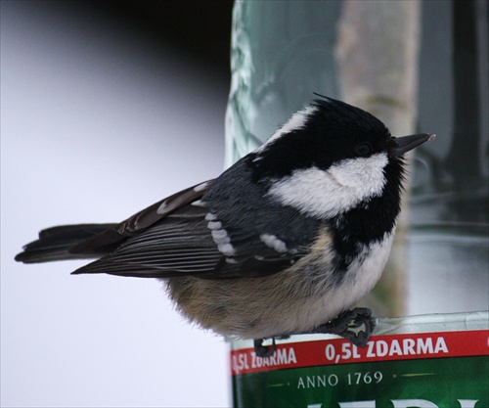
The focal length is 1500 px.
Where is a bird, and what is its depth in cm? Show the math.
Location: (265, 232)
Edges: (16, 258), (432, 138)
Apparent size = sqrt((432 - 16)^2 + (258 - 138)^2) = 433 px
Real size: about 10.6 cm
Depth = focal length * real size / apparent size = 1500 * 10.6 / 433 = 36.7 cm
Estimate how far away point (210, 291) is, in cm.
37.8
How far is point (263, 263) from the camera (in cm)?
36.8
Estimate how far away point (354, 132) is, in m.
0.362
